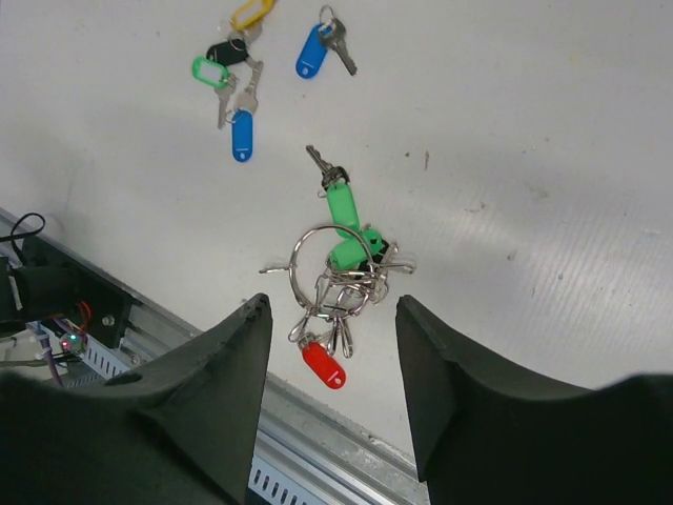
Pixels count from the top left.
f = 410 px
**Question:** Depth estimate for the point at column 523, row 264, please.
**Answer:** 30.1 cm

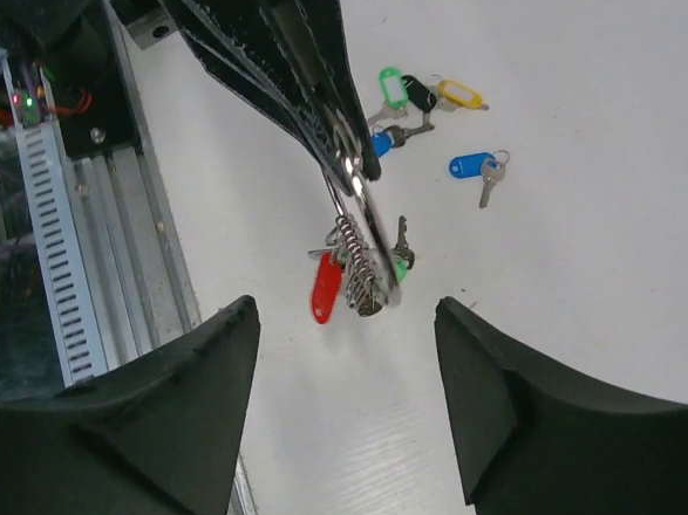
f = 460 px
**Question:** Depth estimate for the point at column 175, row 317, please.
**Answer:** 41.3 cm

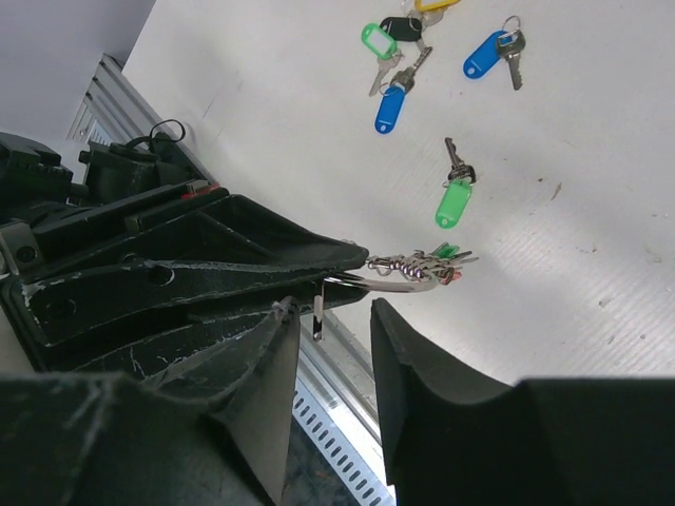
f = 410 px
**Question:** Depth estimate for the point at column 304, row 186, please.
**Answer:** 47.2 cm

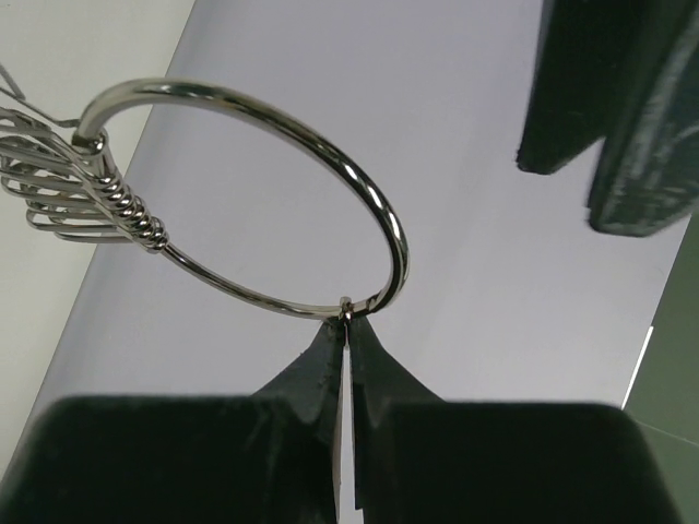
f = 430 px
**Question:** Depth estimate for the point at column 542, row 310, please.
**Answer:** 72.5 cm

